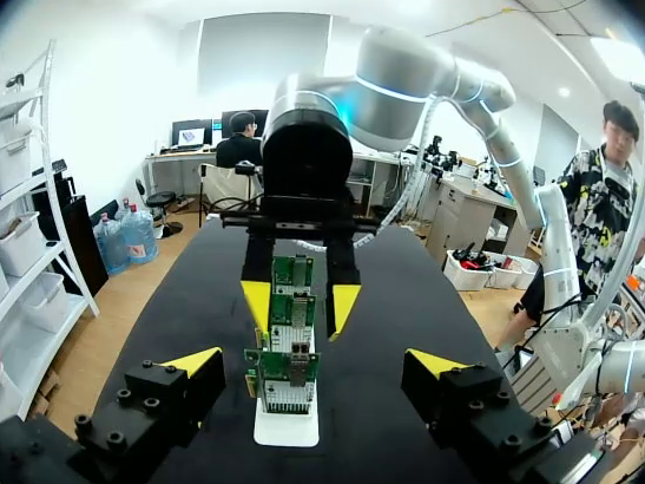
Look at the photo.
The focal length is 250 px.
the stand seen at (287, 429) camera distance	0.241 metres
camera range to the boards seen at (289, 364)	0.188 metres
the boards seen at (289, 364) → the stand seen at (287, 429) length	0.140 metres
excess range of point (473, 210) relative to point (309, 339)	1.494 metres
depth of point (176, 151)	2.413 metres
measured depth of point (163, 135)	2.477 metres
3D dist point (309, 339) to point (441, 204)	2.151 metres
